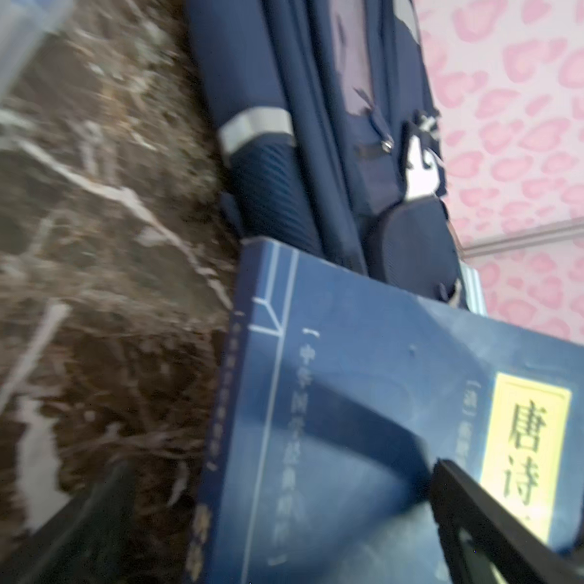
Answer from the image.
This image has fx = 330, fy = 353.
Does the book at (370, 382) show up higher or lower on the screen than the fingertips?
higher
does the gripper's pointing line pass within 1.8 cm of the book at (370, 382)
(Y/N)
N
